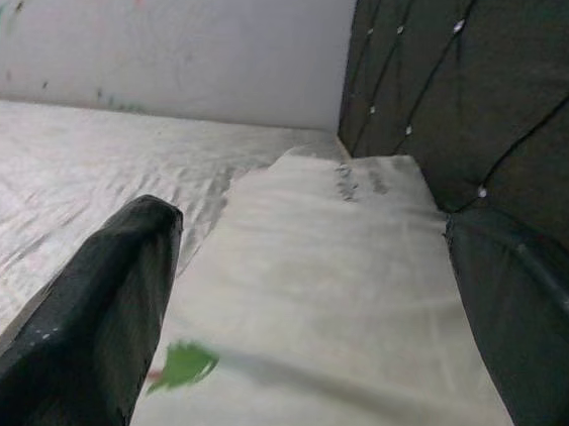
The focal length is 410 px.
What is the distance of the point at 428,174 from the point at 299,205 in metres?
0.285

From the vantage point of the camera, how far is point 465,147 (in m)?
0.528

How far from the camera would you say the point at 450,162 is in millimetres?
569

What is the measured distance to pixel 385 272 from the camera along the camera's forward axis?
1.056 feet

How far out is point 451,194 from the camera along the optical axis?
0.559 metres

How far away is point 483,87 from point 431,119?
144 mm

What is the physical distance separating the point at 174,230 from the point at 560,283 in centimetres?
7.6

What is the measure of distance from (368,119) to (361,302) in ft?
2.685

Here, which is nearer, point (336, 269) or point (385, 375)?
point (385, 375)

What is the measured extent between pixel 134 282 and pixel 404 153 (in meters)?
0.728

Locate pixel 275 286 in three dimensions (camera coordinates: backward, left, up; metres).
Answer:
(-0.329, 0.007, -0.058)

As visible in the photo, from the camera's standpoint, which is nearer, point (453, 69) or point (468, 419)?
point (468, 419)

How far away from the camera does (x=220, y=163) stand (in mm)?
1049

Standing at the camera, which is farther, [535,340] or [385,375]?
[385,375]

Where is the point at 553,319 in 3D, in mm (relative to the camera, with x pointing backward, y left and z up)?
(-66, -43, -17)

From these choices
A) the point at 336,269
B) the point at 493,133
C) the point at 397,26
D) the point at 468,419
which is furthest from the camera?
the point at 397,26

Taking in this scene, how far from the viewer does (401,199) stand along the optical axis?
467mm

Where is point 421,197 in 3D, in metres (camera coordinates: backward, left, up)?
(-0.504, -0.168, 0.020)

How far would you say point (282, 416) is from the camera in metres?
0.226

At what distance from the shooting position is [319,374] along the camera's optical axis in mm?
238

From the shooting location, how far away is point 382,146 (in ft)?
2.905

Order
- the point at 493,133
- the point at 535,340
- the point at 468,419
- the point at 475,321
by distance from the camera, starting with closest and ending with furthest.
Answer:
the point at 535,340 → the point at 475,321 → the point at 468,419 → the point at 493,133

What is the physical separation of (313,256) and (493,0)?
403 mm
